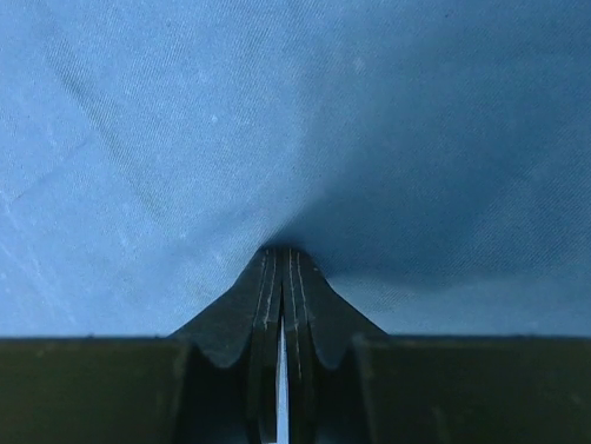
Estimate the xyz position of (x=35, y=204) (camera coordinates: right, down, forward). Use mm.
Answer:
(-93, -6, 163)

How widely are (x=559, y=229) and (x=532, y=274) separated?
0.052 feet

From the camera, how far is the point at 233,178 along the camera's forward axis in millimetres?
136

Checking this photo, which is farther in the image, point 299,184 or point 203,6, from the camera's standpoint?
point 299,184

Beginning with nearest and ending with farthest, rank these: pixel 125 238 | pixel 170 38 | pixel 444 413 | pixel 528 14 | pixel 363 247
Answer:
pixel 444 413 → pixel 528 14 → pixel 170 38 → pixel 363 247 → pixel 125 238

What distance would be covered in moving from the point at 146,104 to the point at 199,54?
0.081 ft

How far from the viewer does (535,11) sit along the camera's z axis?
0.305 feet

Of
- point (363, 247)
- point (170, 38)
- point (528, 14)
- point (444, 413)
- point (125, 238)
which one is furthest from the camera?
point (125, 238)

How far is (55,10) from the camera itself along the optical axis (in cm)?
11.9

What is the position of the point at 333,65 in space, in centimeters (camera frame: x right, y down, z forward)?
(0.9, -3.7, 10.9)

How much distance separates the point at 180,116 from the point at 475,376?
114 mm

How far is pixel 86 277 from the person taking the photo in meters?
0.174

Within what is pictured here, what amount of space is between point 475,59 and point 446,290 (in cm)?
6.2

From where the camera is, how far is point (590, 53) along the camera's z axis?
0.093 meters

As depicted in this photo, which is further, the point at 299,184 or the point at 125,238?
the point at 125,238

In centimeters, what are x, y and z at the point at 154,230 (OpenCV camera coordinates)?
(-4.7, 0.3, 15.3)

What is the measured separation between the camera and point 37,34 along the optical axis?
124 mm

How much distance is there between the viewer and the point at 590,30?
0.091 m

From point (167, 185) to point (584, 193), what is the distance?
11.2 centimetres

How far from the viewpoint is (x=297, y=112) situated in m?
0.119

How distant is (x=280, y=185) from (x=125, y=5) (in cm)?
6.3

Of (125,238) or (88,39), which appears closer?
(88,39)

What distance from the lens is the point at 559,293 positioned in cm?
12.4
